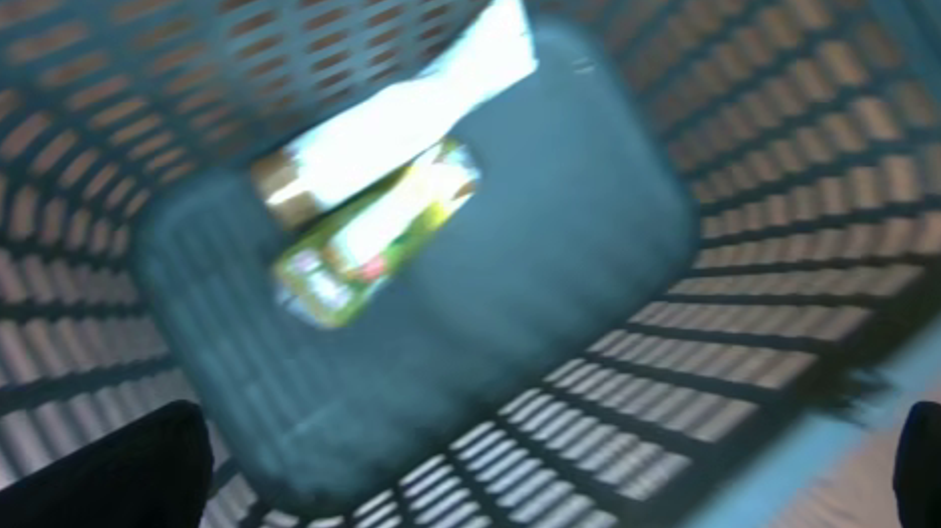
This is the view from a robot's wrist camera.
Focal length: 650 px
the green packet @ (350,253) left or right of hand: left
end effector approach distance the green packet @ (350,253): 26.2 centimetres
